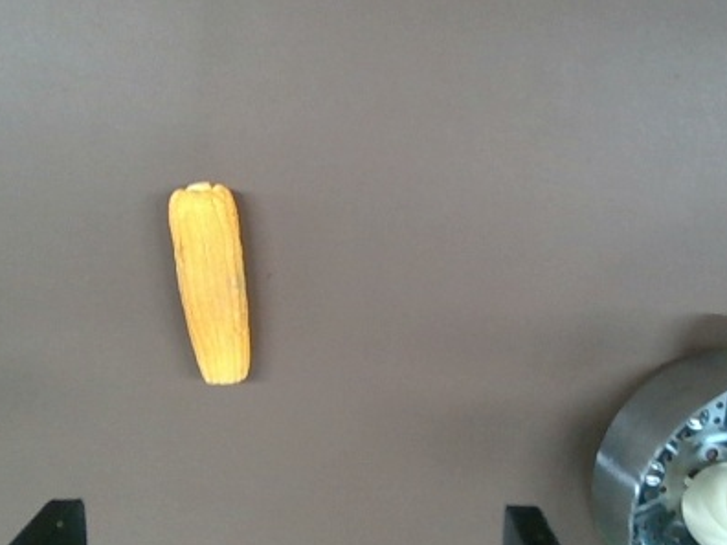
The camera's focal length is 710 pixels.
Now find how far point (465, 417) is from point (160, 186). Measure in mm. Approximately 316 mm.
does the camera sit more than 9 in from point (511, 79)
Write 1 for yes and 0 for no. 1
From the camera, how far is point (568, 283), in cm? Approximately 59 cm.
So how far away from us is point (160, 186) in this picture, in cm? Approximately 56 cm.
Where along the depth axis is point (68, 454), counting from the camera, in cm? Approximately 59 cm.
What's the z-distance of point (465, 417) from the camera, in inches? Approximately 24 in.
